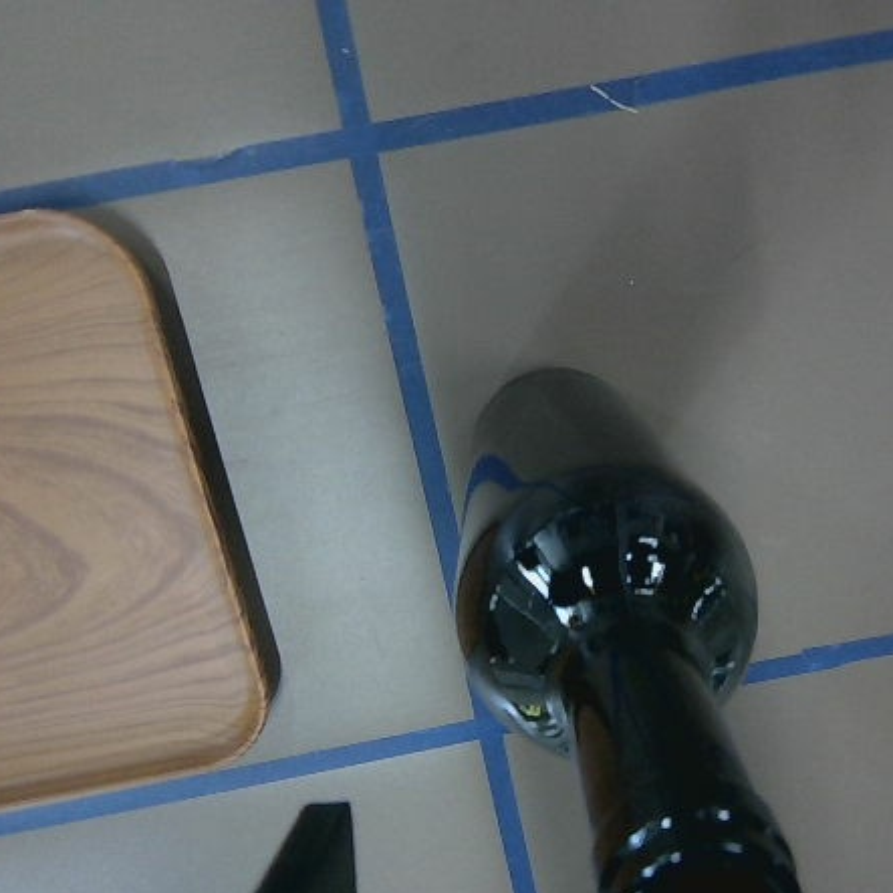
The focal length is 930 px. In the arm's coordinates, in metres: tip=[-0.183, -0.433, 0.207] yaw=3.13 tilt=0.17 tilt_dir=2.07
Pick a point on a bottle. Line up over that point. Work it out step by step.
Bottle: at (605, 585)
Going straight down, the gripper lands at: (632, 822)
Error right in the picture: about 0.002 m
Error up in the picture: about 0.026 m
Picture right, in the arm's axes = (cos(yaw), sin(yaw)) = (cos(3.13), sin(3.13)) = (-1.000, 0.012)
Picture up, in the arm's axes = (-sin(yaw), cos(yaw)) = (-0.012, -1.000)
Move = error right * picture right + error up * picture up = 0.002 * (-1.000, 0.012) + 0.026 * (-0.012, -1.000) = (-0.002, -0.026) m
Goal = tip + move = (-0.183, -0.433) + (-0.002, -0.026) = (-0.185, -0.459) m
Distance to move = sqrt((-0.002)^2 + (-0.026)^2) = 0.026 m
Lined up before moving (within 0.02 m)? 0.026 >= 0.02, so no
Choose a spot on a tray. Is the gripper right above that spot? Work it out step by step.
Tray: at (91, 640)
Going straight down, the gripper lands at: (632, 822)
Error right in the picture: about -0.184 m
Error up in the picture: about -0.054 m (measured parallel to the ground, though from here the point appears above the landing spot)
Picture right, in the arm's axes = (cos(yaw), sin(yaw)) = (cos(3.13), sin(3.13)) = (-1.000, 0.012)
Picture up, in the arm's axes = (-sin(yaw), cos(yaw)) = (-0.012, -1.000)
Move = error right * picture right + error up * picture up = -0.184 * (-1.000, 0.012) + (-0.054) * (-0.012, -1.000) = (0.185, 0.052) m
Goal = tip + move = (-0.183, -0.433) + (0.185, 0.052) = (0.002, -0.381) m
Distance to move = sqrt(0.185^2 + 0.052^2) = 0.192 m
Lined up (within 0.02 m)? 0.192 >= 0.02, so no
